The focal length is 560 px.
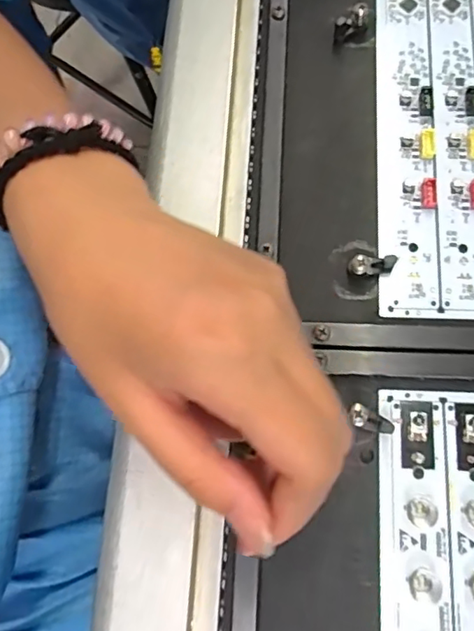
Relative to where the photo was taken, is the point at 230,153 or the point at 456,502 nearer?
the point at 456,502

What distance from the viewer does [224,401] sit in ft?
0.540

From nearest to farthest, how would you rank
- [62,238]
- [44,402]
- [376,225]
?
1. [62,238]
2. [376,225]
3. [44,402]

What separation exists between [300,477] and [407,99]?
0.608 ft

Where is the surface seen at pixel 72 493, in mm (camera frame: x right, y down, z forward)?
(-96, 102, 364)

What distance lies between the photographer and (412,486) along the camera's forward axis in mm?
228

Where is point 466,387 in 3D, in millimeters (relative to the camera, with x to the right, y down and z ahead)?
(96, 29, 230)

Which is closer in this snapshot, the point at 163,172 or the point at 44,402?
the point at 163,172

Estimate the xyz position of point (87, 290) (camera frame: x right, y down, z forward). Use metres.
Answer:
(-0.046, -0.009, 0.181)

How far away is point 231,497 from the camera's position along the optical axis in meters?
0.179

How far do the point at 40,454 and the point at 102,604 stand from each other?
0.433ft

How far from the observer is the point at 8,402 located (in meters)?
0.284

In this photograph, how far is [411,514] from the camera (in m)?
0.227

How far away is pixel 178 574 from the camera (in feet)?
0.754

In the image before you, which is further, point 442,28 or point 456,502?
point 442,28

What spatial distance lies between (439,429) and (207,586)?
108 mm

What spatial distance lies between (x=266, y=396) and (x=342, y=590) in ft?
0.353

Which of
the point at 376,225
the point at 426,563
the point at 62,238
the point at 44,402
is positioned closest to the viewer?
the point at 62,238

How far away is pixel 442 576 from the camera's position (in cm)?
22.2

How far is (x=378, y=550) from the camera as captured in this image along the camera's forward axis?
22.8 cm

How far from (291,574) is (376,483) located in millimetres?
46

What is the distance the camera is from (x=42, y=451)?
0.344 meters

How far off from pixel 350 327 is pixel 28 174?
0.139 m
